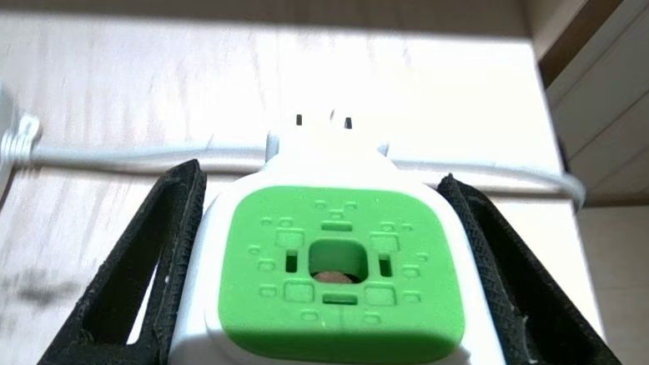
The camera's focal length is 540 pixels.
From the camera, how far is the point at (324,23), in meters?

0.324 meters

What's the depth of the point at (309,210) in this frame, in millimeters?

89 millimeters

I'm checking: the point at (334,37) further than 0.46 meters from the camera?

no

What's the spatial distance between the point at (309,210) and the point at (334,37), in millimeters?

248 millimeters

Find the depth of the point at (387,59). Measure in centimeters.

31.6 centimeters

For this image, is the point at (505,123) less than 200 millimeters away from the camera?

no

